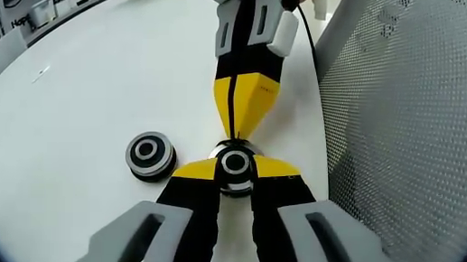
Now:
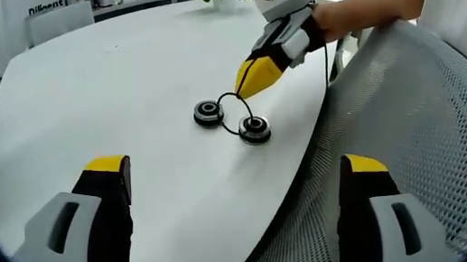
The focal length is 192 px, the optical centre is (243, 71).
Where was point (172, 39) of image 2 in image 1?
[99, 41]
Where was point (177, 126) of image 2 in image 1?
[114, 187]
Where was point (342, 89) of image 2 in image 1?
[337, 56]
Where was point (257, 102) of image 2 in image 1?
hidden
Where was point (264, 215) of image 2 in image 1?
out of view
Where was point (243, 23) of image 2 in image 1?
[180, 0]
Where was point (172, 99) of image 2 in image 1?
[99, 138]
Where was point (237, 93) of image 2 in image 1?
moved
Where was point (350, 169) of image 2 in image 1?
on the gripper
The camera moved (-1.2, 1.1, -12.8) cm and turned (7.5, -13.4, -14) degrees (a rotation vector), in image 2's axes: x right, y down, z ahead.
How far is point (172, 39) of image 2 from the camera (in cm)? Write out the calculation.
Same point in image 1: (99, 41)
Lens distortion: too large to triangulate
Estimated depth ≈ 58.8 cm
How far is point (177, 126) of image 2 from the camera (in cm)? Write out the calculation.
Same point in image 1: (114, 187)
Lens distortion: too large to triangulate
Estimated depth ≈ 25.6 cm
